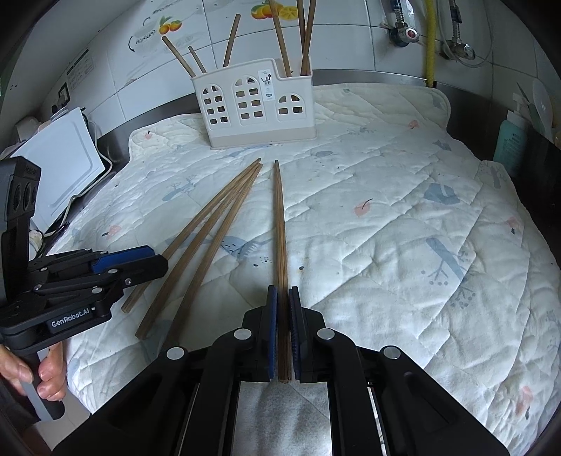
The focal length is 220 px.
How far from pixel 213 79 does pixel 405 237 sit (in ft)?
1.103

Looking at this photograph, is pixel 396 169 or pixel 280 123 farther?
pixel 280 123

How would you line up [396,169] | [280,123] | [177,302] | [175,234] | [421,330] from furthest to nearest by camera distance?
1. [280,123]
2. [396,169]
3. [175,234]
4. [177,302]
5. [421,330]

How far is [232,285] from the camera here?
141mm

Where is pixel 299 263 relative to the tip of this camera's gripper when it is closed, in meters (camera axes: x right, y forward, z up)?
(0.012, 0.015, 0.019)

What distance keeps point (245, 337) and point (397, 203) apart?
17.2 cm

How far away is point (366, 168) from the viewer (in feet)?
0.744

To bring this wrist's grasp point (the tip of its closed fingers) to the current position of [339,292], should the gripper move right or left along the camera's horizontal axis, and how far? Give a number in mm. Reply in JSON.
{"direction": "right", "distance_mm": 35}

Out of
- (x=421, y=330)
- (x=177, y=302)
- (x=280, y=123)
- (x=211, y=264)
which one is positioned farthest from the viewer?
(x=280, y=123)

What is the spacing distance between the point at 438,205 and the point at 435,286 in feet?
0.310

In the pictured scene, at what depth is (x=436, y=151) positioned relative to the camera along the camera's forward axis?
250mm

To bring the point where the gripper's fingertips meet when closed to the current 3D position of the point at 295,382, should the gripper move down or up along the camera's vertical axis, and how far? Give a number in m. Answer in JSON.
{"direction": "down", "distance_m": 0.036}

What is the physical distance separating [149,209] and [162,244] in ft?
0.294

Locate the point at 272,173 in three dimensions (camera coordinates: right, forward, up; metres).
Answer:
(-0.009, 0.244, 0.076)

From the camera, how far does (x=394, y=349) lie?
63mm

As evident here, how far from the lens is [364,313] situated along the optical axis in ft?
0.365

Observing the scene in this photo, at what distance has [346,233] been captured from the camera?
0.520 ft

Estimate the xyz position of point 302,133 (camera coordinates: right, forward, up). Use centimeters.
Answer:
(3.5, 30.9, 16.6)

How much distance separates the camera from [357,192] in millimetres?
194

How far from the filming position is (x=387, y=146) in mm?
268

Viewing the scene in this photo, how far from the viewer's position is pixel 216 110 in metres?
0.299

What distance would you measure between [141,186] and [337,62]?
17.02 inches

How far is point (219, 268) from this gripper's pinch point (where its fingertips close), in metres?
0.053

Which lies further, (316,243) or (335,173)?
(335,173)

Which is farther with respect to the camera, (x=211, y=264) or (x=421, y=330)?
(x=211, y=264)

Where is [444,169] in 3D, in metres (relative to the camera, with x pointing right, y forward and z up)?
(0.211, 0.207, 0.089)

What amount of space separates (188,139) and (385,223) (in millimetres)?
458
